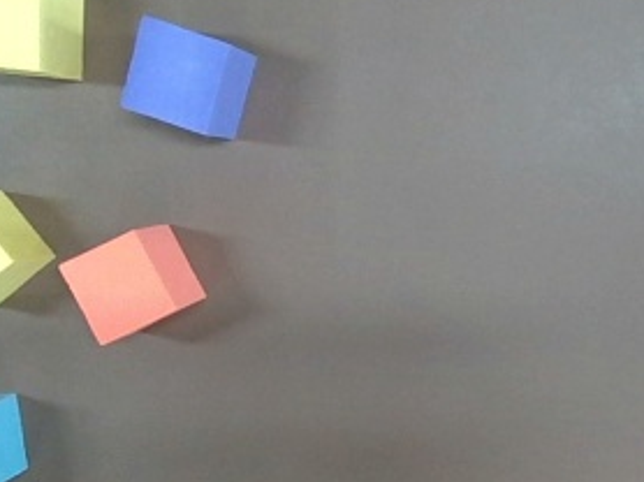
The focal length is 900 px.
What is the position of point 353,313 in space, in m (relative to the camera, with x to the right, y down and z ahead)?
(0.024, 0.054, 0.662)

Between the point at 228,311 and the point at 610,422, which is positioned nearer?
the point at 610,422

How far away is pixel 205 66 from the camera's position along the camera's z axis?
1.998ft

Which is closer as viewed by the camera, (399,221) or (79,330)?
(399,221)

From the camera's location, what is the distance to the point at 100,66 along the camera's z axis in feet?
2.260

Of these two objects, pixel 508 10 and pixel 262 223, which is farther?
pixel 262 223

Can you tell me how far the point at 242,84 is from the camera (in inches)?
25.47

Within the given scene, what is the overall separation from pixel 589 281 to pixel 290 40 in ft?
0.888

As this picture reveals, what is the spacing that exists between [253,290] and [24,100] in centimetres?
21.0

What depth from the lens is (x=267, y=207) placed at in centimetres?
67.0

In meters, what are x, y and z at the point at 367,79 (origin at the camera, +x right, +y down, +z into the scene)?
(0.034, -0.112, 0.651)

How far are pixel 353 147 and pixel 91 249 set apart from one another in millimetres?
207

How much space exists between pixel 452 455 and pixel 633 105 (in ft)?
0.937

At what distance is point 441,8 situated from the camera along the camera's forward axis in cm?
63.7

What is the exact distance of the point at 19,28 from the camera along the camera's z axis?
63.1cm

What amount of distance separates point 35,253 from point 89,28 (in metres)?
0.163

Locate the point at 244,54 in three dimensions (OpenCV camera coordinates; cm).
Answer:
(-4.9, -12.3, 63.5)

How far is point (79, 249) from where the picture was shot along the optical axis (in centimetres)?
70.1

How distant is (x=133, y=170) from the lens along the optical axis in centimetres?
68.9

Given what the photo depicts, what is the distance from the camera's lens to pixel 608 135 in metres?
0.618

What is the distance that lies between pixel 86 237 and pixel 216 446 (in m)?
0.180
